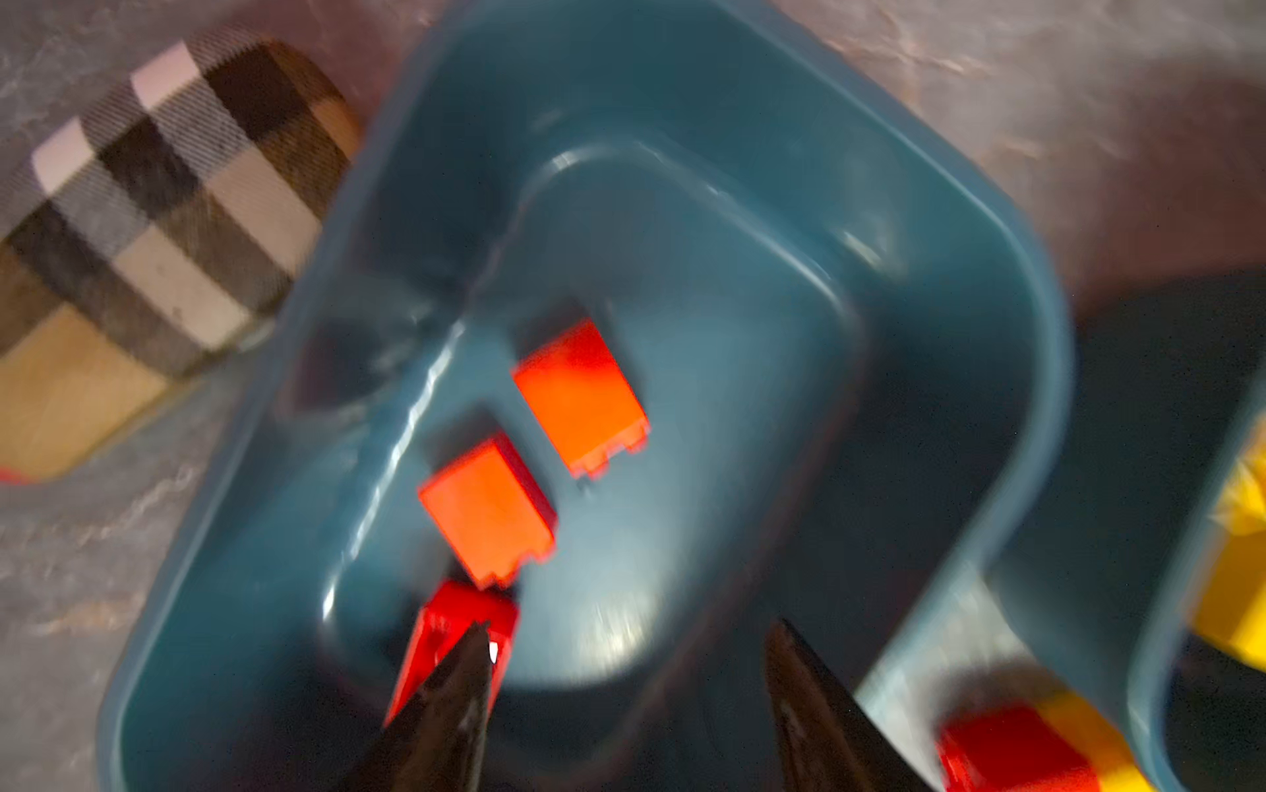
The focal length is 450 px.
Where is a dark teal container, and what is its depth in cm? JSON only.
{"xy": [639, 163], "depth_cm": 14.8}
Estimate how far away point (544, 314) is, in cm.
15.7
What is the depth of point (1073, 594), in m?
0.139
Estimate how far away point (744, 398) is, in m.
0.163
